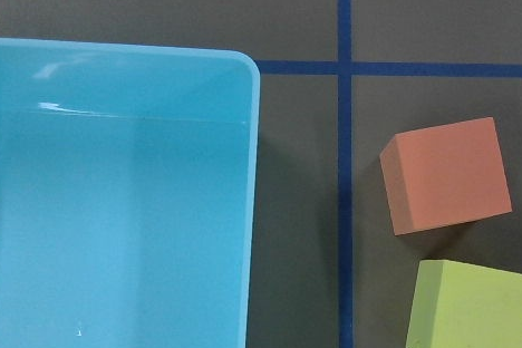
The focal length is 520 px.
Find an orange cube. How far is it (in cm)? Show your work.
Pixel: (445, 174)
Endpoints: (434, 127), (453, 224)
Apparent span = √((453 − 434)² + (224 − 127)²) = 99 px
Real span ≈ 6.1 cm
Distance from the camera = focal length × real span / apparent span = 520 × 6.1 / 99 = 32.0 cm
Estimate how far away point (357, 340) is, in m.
0.367
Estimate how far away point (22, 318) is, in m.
0.355
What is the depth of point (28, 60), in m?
0.287
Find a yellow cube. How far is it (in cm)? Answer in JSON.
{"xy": [473, 317], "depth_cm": 31.4}
